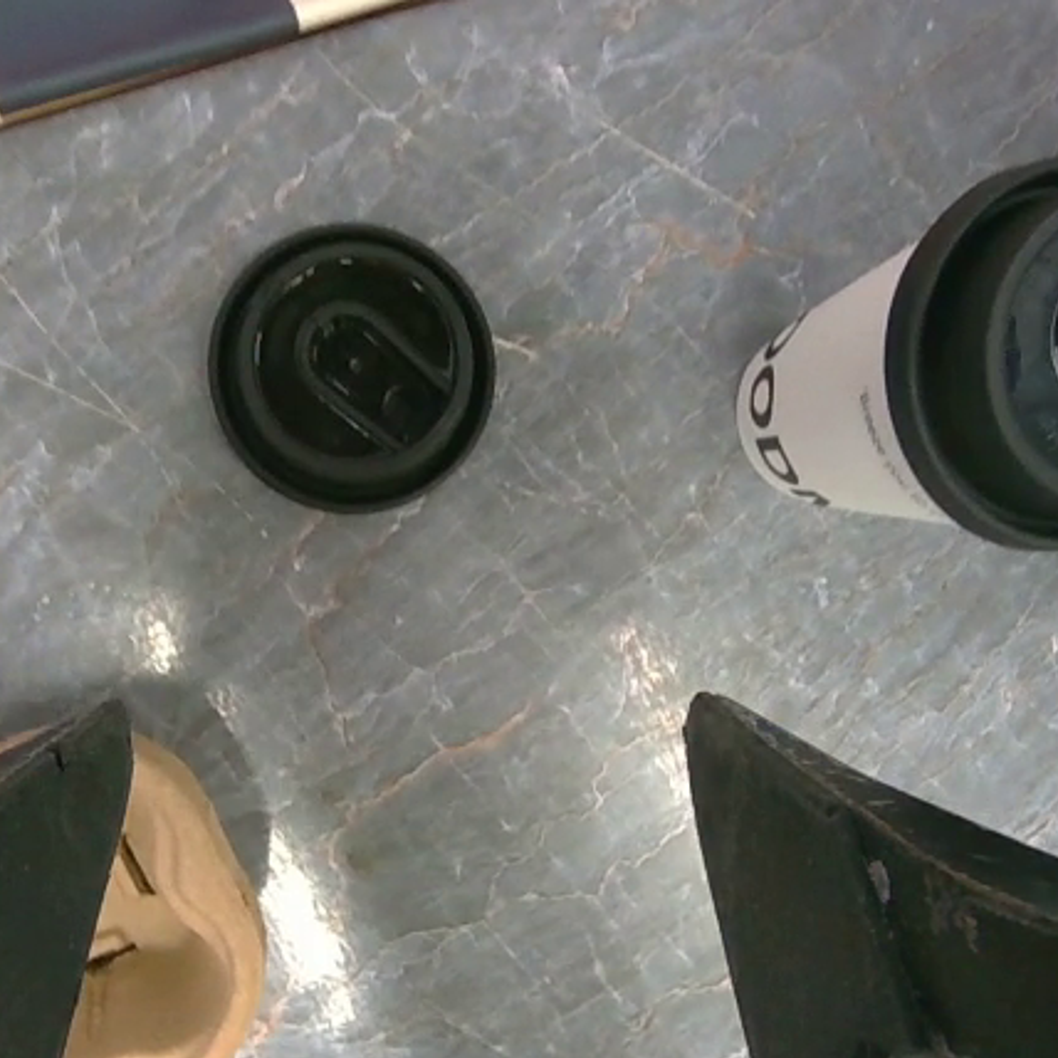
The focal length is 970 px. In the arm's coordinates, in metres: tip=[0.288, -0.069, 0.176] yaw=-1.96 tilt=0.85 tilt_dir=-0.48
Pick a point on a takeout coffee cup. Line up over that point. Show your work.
Takeout coffee cup: at (992, 384)
Spot straight below the gripper: (358, 639)
Error right in the image ≈ 0.129 m
Error up in the image ≈ 0.062 m
Image right, in the arm's axes = (cos(yaw), sin(yaw)) = (cos(-1.96), sin(-1.96)) = (-0.379, -0.925)
Image up, in the arm's axes = (-sin(yaw), cos(yaw)) = (0.925, -0.379)
Move = error right × image right + error up × image up = 0.129 × (-0.379, -0.925) + 0.062 × (0.925, -0.379) = (0.008, -0.143) m
New position = tip + move = (0.288, -0.069) + (0.008, -0.143) = (0.296, -0.212) m
Distance to move = √(0.008² + (-0.143)²) = 0.143 m
Lined up to begin with (within 0.02 m)? 0.143 ≥ 0.02, so no
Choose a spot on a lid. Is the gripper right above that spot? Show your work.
Lid: at (349, 344)
Spot straight below the gripper: (358, 639)
Error right in the image ≈ -0.004 m
Error up in the image ≈ 0.090 m
Image right, in the arm's axes = (cos(yaw), sin(yaw)) = (cos(-1.96), sin(-1.96)) = (-0.379, -0.925)
Image up, in the arm's axes = (-sin(yaw), cos(yaw)) = (0.925, -0.379)
Move = error right × image right + error up × image up = -0.004 × (-0.379, -0.925) + 0.090 × (0.925, -0.379) = (0.085, -0.030) m
New position = tip + move = (0.288, -0.069) + (0.085, -0.030) = (0.373, -0.099) m
Distance to move = √(0.085² + (-0.030)²) = 0.090 m
Lined up (within 0.02 m)? 0.090 ≥ 0.02, so no
